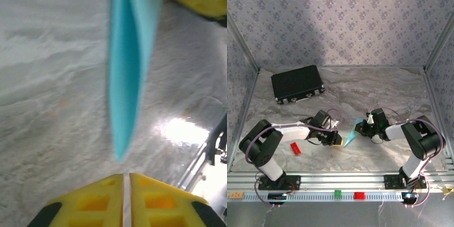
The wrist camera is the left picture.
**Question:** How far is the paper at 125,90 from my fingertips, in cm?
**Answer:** Around 5.7 centimeters, I'd say.

